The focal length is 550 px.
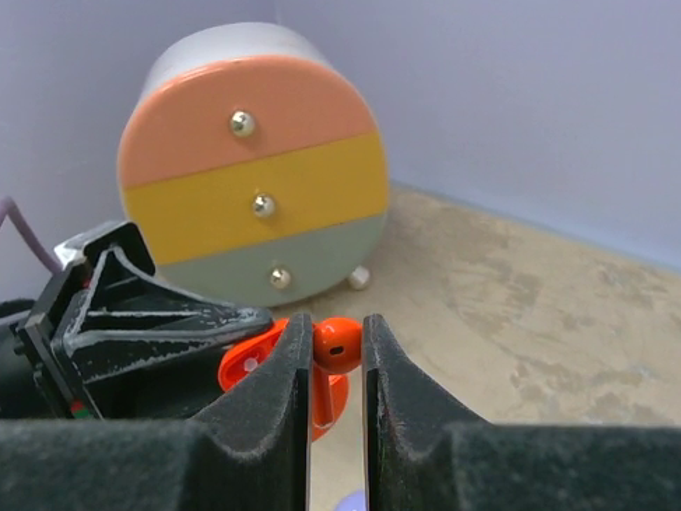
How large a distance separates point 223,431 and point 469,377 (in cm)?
41.6

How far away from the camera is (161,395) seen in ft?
0.79

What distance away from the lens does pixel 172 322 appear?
0.24 m

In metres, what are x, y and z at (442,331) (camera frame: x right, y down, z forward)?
(0.095, 0.071, 0.511)

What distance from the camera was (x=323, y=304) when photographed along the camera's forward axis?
568mm

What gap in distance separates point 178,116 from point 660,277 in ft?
1.53

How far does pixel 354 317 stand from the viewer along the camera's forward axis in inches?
21.50

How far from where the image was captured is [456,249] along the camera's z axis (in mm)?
612

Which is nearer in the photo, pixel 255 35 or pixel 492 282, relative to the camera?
pixel 255 35

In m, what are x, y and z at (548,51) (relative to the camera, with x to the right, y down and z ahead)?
(0.208, -0.204, 0.549)

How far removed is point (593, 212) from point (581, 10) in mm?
207

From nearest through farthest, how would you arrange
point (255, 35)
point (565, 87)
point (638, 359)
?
point (638, 359) → point (255, 35) → point (565, 87)

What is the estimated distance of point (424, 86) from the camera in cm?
68.0

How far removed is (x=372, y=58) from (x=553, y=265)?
355 mm

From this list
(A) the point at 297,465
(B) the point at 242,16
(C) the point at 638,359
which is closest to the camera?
(A) the point at 297,465

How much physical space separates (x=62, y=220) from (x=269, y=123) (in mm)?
362

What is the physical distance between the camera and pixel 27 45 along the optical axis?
1.921 feet

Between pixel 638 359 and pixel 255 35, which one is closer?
pixel 638 359

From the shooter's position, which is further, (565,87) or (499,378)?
(565,87)

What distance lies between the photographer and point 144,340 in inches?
8.62

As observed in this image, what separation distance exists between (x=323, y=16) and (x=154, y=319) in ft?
2.02

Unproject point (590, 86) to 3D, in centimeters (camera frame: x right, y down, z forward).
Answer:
(24.5, -16.5, 53.6)

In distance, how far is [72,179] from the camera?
66.0 centimetres
